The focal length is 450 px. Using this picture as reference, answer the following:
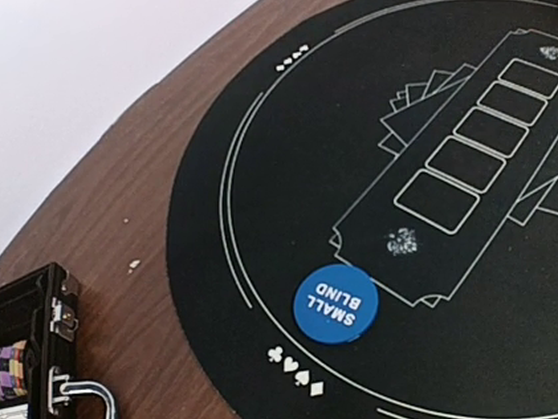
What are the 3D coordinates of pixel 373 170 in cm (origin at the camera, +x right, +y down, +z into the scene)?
(6.3, -2.7, 29.6)

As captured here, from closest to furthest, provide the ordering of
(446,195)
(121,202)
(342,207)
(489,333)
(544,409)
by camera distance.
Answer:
(544,409) < (489,333) < (446,195) < (342,207) < (121,202)

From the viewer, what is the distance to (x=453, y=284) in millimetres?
230

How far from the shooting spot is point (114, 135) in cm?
44.2

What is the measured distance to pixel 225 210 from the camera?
321mm

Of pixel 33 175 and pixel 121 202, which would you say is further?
pixel 33 175

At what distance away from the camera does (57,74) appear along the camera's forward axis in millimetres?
396

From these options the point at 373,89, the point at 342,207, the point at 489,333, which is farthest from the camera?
the point at 373,89

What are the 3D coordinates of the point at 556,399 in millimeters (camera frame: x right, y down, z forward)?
(134, 92, 174)

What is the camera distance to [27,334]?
31.4 cm

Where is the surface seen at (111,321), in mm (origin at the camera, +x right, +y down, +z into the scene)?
(-122, 78, 302)

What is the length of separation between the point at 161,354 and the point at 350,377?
0.411ft

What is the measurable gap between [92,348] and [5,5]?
1.003 feet

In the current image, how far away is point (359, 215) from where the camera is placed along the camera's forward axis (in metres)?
0.28

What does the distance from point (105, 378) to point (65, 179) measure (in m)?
0.24

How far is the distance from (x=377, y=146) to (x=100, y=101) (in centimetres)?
30.0

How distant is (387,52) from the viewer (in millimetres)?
368

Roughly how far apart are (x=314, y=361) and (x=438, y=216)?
113 millimetres

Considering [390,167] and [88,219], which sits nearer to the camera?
[390,167]

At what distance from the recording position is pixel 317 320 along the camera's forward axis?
24.4cm

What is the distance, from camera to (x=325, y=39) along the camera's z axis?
40.9 centimetres

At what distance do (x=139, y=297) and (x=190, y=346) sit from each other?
0.06 metres
